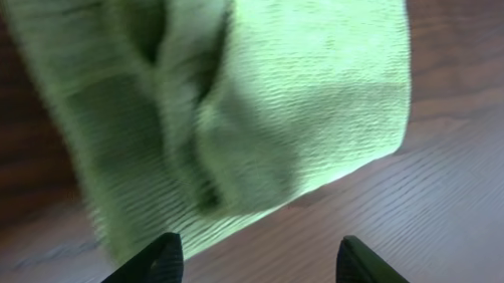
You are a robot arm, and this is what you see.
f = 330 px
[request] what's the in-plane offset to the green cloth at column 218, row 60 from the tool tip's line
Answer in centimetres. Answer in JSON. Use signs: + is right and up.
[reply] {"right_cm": -1.2, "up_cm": 4.6}
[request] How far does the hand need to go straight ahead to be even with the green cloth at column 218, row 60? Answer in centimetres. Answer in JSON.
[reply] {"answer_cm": 3.9}
